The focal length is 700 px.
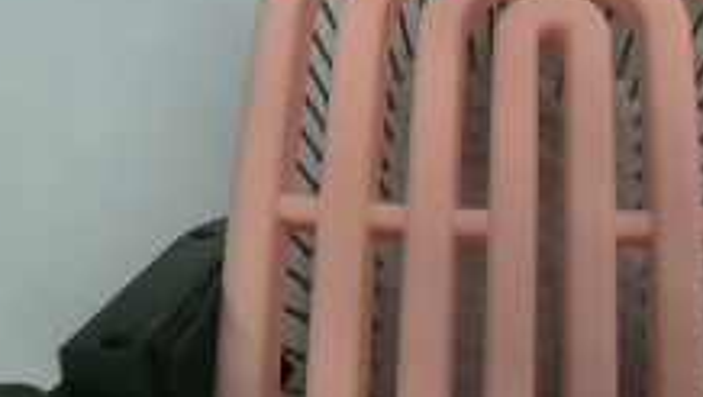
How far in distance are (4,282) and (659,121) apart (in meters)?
0.101

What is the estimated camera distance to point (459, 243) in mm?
73

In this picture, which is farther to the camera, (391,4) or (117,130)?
(117,130)

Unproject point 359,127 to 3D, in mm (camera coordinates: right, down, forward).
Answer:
(1, -8, 77)

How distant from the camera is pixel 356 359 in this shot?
7.0 cm

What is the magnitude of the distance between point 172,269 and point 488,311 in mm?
35

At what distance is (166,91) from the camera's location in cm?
12.8

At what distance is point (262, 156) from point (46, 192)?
0.063 metres

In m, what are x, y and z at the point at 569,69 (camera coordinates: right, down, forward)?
(0.024, -0.014, 0.075)

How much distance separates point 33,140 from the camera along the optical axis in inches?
5.00

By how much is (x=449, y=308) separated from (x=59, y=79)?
0.089 metres

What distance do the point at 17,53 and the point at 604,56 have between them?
0.102 m

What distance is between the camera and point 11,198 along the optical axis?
12.4cm

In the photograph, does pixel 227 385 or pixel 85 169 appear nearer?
pixel 227 385

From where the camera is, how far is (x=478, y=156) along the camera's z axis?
0.105 m

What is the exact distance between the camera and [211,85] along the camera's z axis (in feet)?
0.419

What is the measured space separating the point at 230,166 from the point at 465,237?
60mm

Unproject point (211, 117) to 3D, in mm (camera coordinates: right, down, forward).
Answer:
(-23, -14, 126)

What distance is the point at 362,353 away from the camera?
7.1 cm

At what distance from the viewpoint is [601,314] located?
67 millimetres

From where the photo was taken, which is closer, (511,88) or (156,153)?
(511,88)
